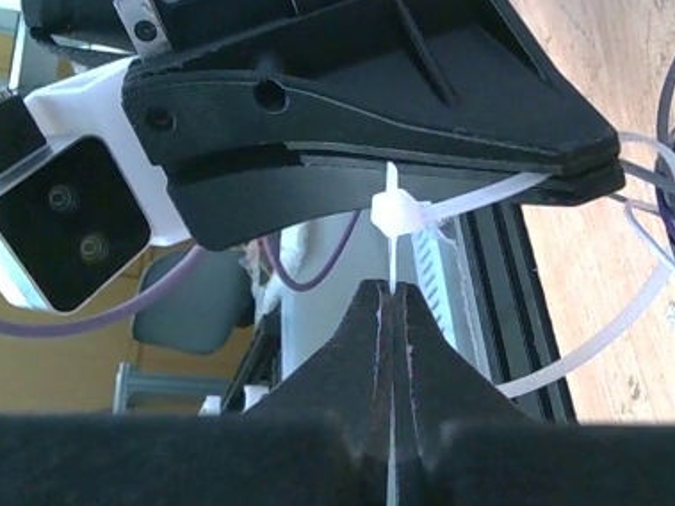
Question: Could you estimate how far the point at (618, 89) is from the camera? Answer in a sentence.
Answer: From the look of it, the point at (618, 89) is 34.4 centimetres from the camera.

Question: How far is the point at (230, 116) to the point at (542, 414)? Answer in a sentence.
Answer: The actual distance between the point at (230, 116) and the point at (542, 414) is close to 26.1 centimetres.

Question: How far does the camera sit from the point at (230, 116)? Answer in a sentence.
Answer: The camera is separated from the point at (230, 116) by 17.6 centimetres.

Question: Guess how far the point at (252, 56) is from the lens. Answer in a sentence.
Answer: The distance between the lens and the point at (252, 56) is 17.8 centimetres.

